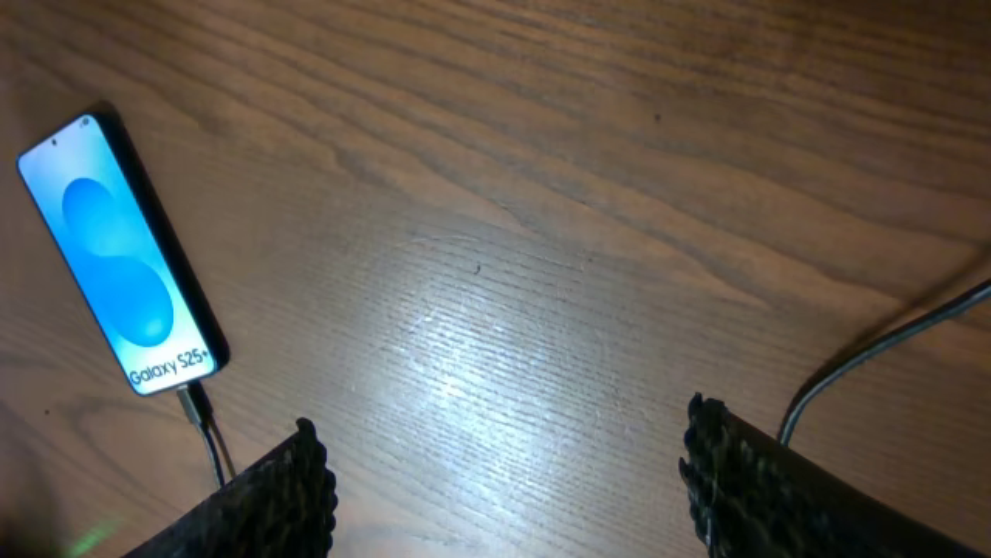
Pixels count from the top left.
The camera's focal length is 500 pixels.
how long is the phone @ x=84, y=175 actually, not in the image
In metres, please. ~0.155 metres
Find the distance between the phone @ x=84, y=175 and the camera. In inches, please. ~10.8 inches
